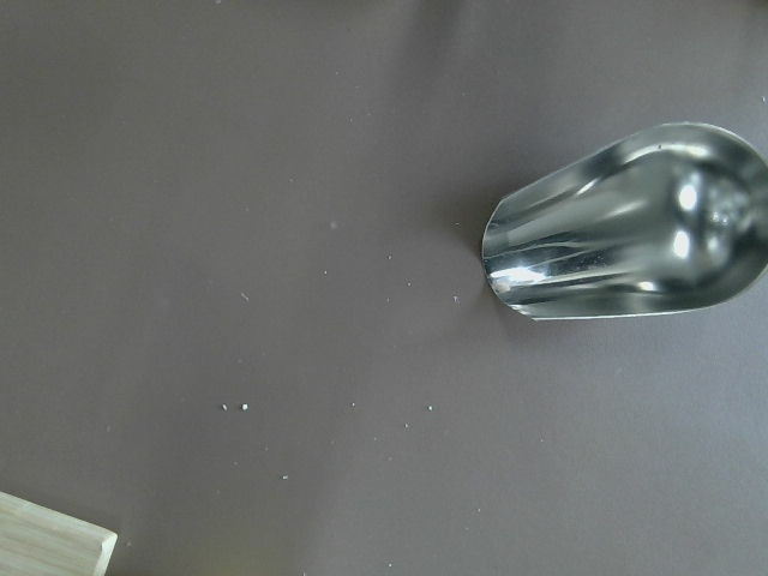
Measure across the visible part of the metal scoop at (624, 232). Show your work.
Actual size ≈ 9.2 cm
Opposite edges: (619, 139), (630, 315)
Size in pixels = √((630 - 619)² + (315 - 139)²) = 176 px
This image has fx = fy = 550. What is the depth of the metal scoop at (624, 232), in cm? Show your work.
Depth = focal length · actual size / size in pixels = 550 · 9.2 / 176 = 28.8 cm
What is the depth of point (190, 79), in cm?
32.0
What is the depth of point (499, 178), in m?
0.322
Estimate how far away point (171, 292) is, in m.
0.309
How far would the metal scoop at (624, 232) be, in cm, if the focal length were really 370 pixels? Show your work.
Depth = focal length · actual size / size in pixels = 370 · 9.2 / 176 = 19.3 cm
